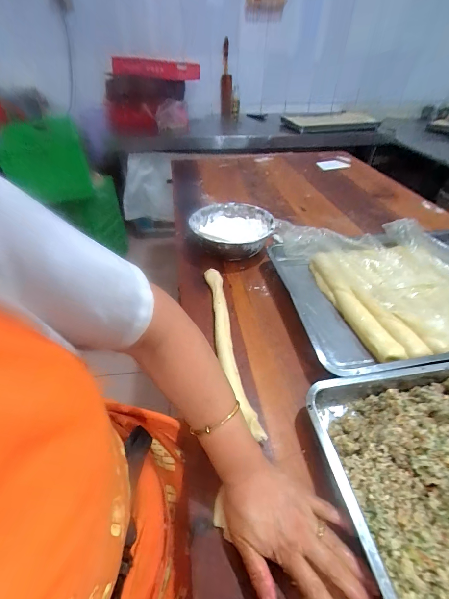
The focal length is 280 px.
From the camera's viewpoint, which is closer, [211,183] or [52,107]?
[211,183]

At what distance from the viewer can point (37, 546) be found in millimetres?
131

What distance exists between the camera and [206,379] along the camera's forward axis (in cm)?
31.2

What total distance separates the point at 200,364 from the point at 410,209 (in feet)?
3.570

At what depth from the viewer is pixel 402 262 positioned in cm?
64.9

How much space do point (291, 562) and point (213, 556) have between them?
0.087 metres

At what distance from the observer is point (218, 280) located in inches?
25.45

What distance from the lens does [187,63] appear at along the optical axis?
6.451ft

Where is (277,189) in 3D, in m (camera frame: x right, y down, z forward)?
(0.217, -0.448, 1.146)

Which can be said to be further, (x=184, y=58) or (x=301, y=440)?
(x=184, y=58)

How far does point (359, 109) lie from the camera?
227.4cm

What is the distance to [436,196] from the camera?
77.20 inches

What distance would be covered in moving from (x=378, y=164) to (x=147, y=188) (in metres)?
1.634

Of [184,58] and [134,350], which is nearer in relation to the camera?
[134,350]

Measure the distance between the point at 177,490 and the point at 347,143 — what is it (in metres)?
2.431

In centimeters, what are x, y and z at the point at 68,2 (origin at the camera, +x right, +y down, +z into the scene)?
(-81.1, -154.4, 145.6)

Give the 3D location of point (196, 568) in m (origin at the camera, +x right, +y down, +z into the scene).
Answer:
(-0.031, 0.296, 0.308)

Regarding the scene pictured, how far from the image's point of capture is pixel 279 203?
1090 mm

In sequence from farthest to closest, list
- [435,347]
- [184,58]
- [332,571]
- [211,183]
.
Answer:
[184,58]
[211,183]
[435,347]
[332,571]

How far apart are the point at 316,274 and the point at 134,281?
0.534 metres

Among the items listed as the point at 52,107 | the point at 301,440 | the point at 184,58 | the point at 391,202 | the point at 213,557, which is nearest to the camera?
the point at 213,557

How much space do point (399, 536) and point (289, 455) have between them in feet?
0.445

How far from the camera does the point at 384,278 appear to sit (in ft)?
2.044
